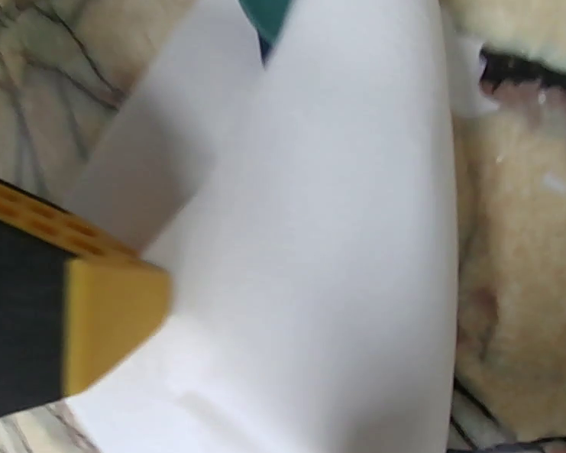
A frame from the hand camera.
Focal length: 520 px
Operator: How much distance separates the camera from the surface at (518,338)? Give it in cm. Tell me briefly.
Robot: In camera coordinates, the surface at (518,338) has a depth of 10.9 cm.
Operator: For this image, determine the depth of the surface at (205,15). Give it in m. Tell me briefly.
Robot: The surface at (205,15) has a depth from the camera of 0.141 m.
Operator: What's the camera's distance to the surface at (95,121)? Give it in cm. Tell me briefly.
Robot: Seen from the camera, the surface at (95,121) lies at a depth of 16.0 cm.
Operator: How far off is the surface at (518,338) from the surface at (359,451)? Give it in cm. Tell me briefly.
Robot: The surface at (518,338) lies at a distance from the surface at (359,451) of about 4.8 cm.
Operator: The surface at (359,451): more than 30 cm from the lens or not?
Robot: Nope
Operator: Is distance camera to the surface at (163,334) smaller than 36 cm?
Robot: Yep
